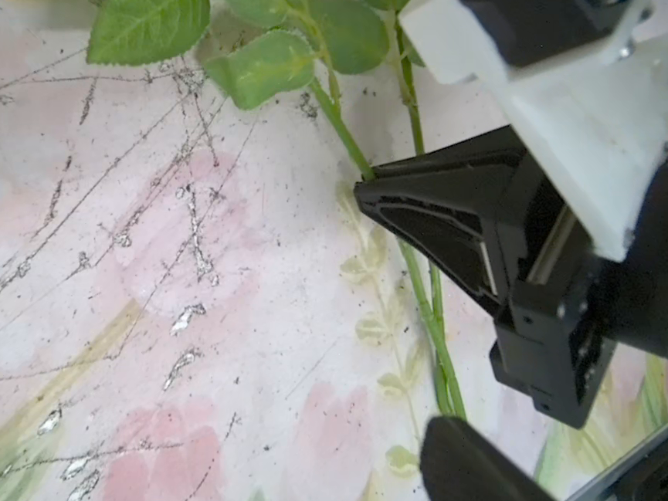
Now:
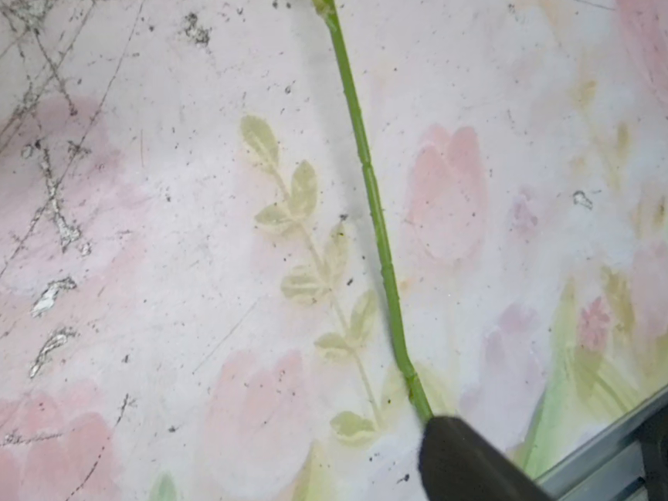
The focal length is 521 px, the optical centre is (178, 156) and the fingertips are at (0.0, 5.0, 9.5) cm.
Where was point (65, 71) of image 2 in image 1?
[213, 129]
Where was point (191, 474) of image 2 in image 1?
[278, 491]
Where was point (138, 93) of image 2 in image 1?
[263, 153]
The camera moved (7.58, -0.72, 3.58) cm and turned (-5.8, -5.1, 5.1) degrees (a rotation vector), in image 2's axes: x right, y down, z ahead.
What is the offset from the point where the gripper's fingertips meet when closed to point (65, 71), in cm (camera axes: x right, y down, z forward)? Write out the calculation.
Same point in image 1: (213, 129)
Lens distortion: small
Corrected for the turn = (213, 129) rotated by (5.8, 5.1, -5.1) degrees = (256, 70)
Disparity in x = 256 - 65 = 191 px
Pixels from centre = 256 - 178 = 78 px
Depth = (focal length · move right - pixels from centre · move ahead) / disparity = (521 · 7.58 - 78 · 3.58) / 191 = (3949.18 - 279.24) / 191 = 3669.94 / 191 = 19.2 cm
Right of the camera ≈ -4.2 cm
Down from the camera ≈ -2.9 cm
From the fingertips = (right, down, depth) - fingertips = (-4.2, -2.9, 19.2) - (0.0, 5.0, 9.5) = (-4.2, -7.9, 9.7) cm
Between the fingers? no
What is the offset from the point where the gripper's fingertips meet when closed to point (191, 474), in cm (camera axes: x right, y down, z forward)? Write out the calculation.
Same point in image 1: (278, 491)
Lens distortion: small
Corrected for the turn = (278, 491) rotated by (5.8, 5.1, -5.1) degrees = (346, 416)
Disparity in x = 346 - 191 = 155 px
Pixels from centre = 346 - 178 = 168 px
Depth = (focal length · move right - pixels from centre · move ahead) / disparity = (521 · 7.58 - 168 · 3.58) / 155 = (3949.18 - 601.44) / 155 = 3347.74 / 155 = 21.6 cm
Right of the camera ≈ 0.6 cm
Down from the camera ≈ 12.4 cm
From the fingertips = (right, down, depth) - fingertips = (0.6, 12.4, 21.6) - (0.0, 5.0, 9.5) = (0.6, 7.4, 12.1) cm
Between the fingers? no
